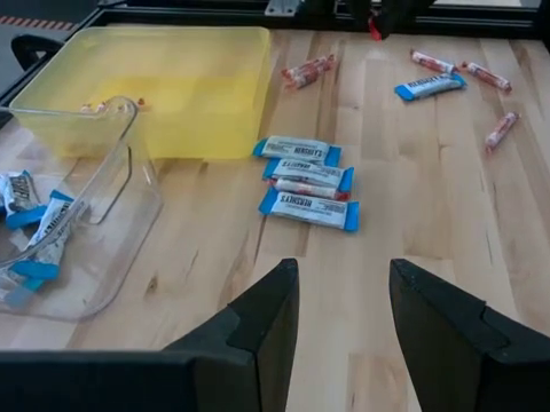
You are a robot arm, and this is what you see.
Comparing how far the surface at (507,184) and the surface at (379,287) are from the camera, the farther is the surface at (507,184).
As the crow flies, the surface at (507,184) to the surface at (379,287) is 18.7 cm.
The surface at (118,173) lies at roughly 30.3 cm from the camera.
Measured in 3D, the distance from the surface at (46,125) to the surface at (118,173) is 16.4 cm.
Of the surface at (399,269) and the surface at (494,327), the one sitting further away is the surface at (399,269).
